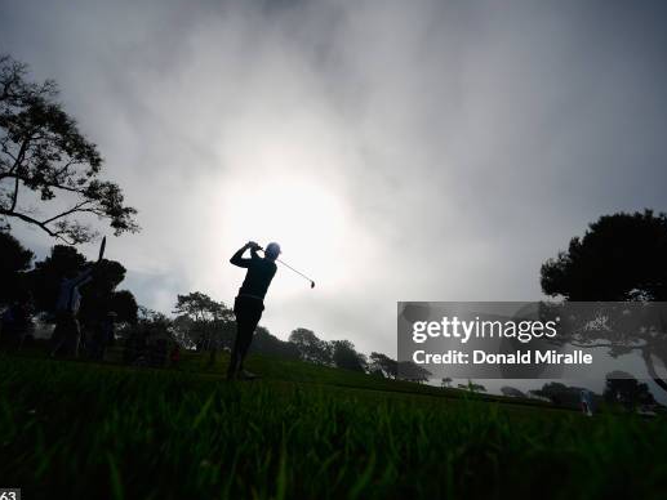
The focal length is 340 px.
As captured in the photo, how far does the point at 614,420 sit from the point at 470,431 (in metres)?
0.67

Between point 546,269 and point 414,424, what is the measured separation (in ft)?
116

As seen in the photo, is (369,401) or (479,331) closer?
(369,401)

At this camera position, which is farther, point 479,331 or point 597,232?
point 479,331

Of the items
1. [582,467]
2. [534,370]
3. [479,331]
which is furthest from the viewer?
[479,331]

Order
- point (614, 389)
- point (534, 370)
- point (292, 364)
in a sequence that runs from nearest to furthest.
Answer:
point (292, 364) → point (534, 370) → point (614, 389)

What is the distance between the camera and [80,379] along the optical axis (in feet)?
7.78

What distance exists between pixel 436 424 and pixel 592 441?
0.94 m

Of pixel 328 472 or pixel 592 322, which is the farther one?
pixel 592 322

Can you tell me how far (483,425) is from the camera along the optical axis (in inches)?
68.2

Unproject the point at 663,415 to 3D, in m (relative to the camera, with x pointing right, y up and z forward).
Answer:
(1.75, -0.88, 1.83)

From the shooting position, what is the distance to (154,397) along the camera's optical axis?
6.80ft

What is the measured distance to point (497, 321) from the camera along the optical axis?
46327 millimetres

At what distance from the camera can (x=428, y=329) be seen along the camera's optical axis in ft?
119

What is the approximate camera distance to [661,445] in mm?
1166

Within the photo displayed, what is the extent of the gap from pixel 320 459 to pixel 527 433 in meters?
0.99

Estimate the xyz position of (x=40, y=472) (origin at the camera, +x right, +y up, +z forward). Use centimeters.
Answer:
(-83, -63, 94)

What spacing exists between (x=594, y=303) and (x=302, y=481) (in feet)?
112

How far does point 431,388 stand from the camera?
25767mm

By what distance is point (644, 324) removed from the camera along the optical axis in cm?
2676

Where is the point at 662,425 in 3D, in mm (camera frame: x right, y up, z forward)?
(1535, -825, 1610)

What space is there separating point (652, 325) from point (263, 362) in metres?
29.5

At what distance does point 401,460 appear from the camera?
4.69 ft
